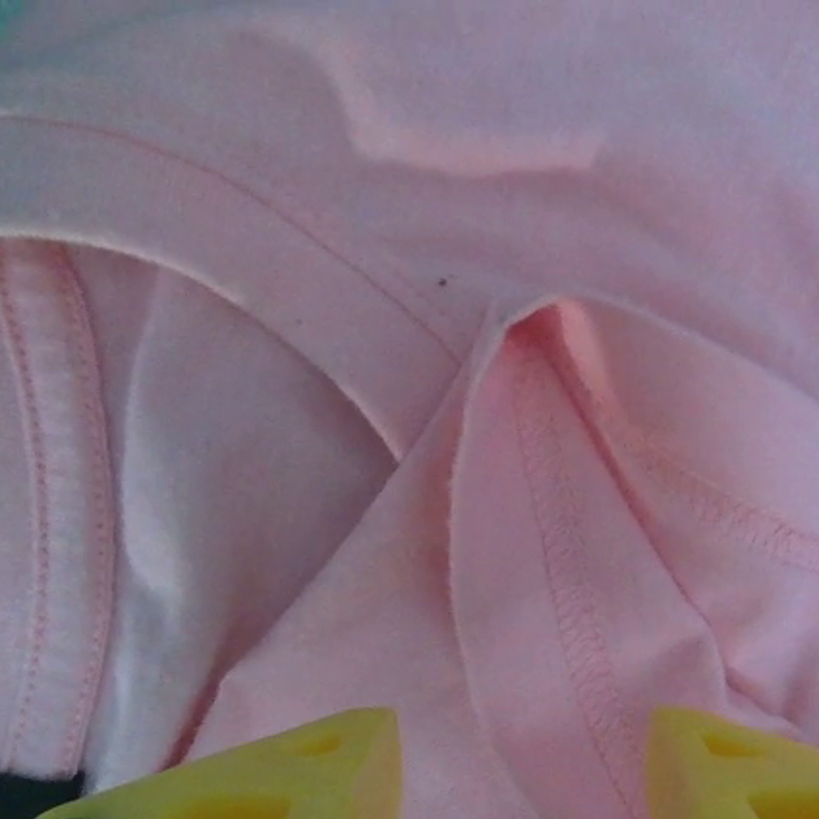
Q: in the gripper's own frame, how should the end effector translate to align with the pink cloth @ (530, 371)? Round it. 0 cm right / 3 cm up
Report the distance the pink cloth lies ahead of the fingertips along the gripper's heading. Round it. 5 cm
